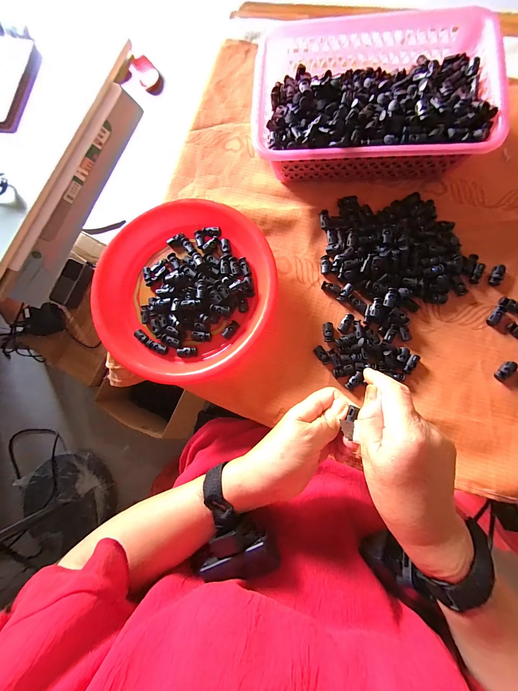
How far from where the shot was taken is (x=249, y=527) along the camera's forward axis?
0.816ft

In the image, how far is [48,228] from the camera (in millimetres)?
540

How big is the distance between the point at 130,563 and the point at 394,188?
22.02 inches

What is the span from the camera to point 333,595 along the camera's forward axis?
241 mm

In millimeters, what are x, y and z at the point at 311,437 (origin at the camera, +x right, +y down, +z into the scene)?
(48, 84, 241)

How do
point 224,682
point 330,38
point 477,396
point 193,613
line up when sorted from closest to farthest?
point 224,682, point 193,613, point 477,396, point 330,38

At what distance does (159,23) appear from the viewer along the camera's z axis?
104.2 centimetres

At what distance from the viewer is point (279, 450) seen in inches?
9.55

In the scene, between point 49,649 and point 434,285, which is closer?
point 49,649

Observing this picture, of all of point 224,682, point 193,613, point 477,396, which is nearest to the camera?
point 224,682

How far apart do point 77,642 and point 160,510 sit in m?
0.095

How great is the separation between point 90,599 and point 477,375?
0.464m

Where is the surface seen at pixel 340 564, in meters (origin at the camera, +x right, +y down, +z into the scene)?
(0.079, 0.214, 0.257)

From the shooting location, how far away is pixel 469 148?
31.9cm

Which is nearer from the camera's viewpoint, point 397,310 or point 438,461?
point 438,461

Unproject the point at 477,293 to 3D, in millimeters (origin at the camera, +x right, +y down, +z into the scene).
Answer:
(297, -71, 359)

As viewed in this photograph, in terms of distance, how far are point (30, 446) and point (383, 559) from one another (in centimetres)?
125.9

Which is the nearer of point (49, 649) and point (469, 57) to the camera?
point (49, 649)

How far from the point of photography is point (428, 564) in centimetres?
21.1

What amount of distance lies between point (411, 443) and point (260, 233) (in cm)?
30.3

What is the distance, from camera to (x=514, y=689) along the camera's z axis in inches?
8.12

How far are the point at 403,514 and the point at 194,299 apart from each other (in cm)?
32.0

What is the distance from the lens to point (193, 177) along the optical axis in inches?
17.24
